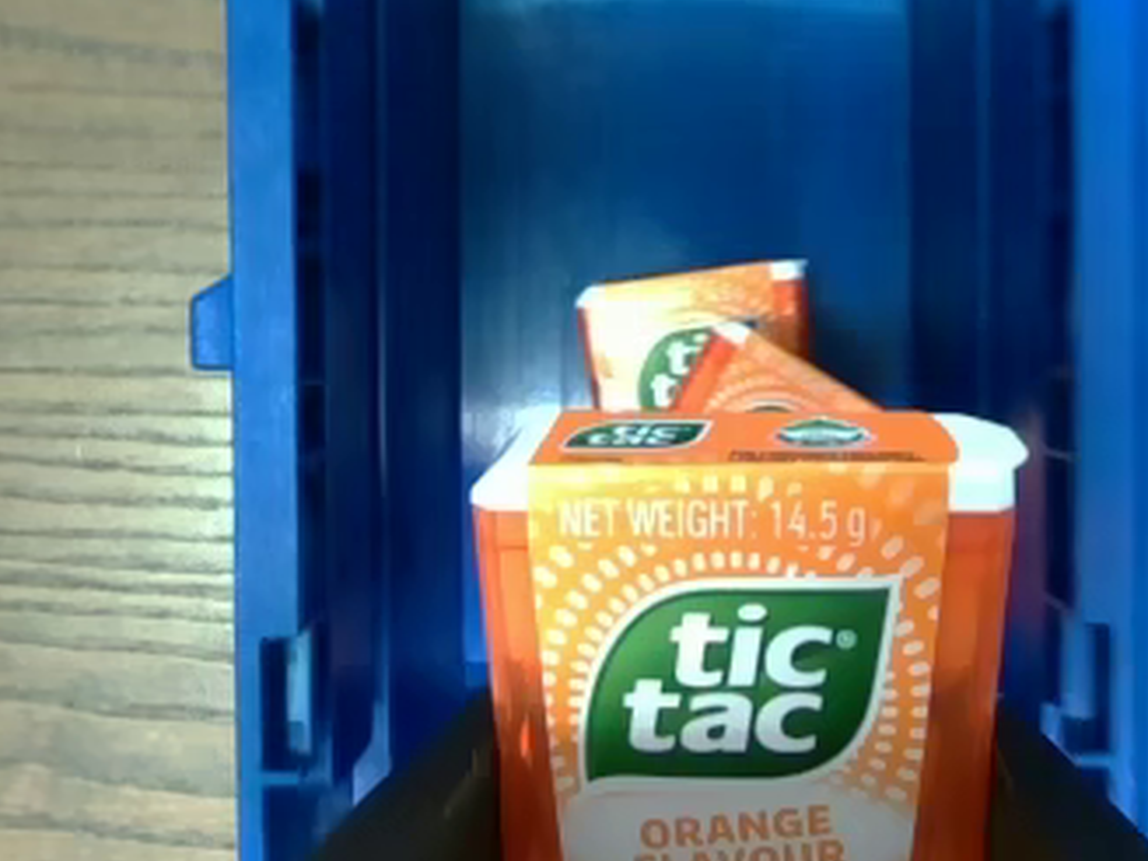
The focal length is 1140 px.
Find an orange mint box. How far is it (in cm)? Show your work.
Position in the image: (740, 558)
Endpoints: (495, 691), (992, 691)
Span in pixels = 992 - 495 = 497 px
Real span ≈ 3.5 cm
Distance = focal length × real span / span in pixels = 1140 × 3.5 / 497 = 8.0 cm
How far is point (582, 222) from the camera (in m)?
0.203
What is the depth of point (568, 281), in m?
0.203
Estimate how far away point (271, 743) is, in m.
0.124
